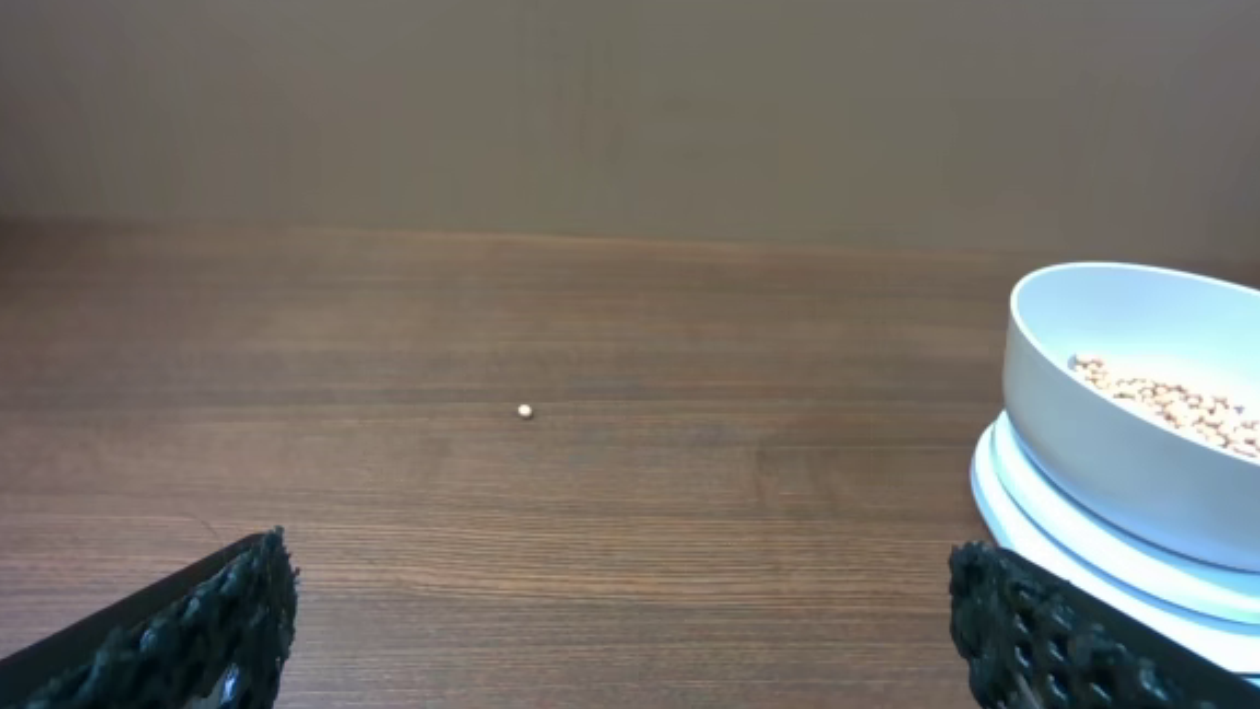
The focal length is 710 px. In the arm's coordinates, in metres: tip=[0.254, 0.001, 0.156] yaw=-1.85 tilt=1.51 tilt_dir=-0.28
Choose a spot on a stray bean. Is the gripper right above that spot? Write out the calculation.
Stray bean: pixel (523, 412)
Spot straight below the gripper: below the picture
Gap right in the picture ≈ -0.061 m
Gap up in the picture ≈ 0.254 m
Picture right, in the arm's axes = (cos(yaw), sin(yaw)) = (cos(-1.85), sin(-1.85)) = (-0.276, -0.961)
Picture up, in the arm's axes = (-sin(yaw), cos(yaw)) = (0.961, -0.276)
Move = gap right × picture right + gap up × picture up = -0.061 × (-0.276, -0.961) + 0.254 × (0.961, -0.276) = (0.261, -0.011) m
New position = tip + move = (0.254, 0.001) + (0.261, -0.011) = (0.515, -0.010) m
Length of the move = √(0.261² + (-0.011)²) = 0.261 m
Lined up (within 0.02 m)? 0.261 ≥ 0.02, so no
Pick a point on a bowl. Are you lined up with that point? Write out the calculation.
Bowl: pixel (1164, 438)
Spot straight below the gripper: below the picture
Gap right in the picture ≈ 0.185 m
Gap up in the picture ≈ 0.128 m
Picture right, in the arm's axes = (cos(yaw), sin(yaw)) = (cos(-1.85), sin(-1.85)) = (-0.276, -0.961)
Picture up, in the arm's axes = (-sin(yaw), cos(yaw)) = (0.961, -0.276)
Move = gap right × picture right + gap up × picture up = 0.185 × (-0.276, -0.961) + 0.128 × (0.961, -0.276) = (0.072, -0.213) m
New position = tip + move = (0.254, 0.001) + (0.072, -0.213) = (0.326, -0.212) m
Length of the move = √(0.072² + (-0.213)²) = 0.225 m
Lined up (within 0.02 m)? 0.225 ≥ 0.02, so no
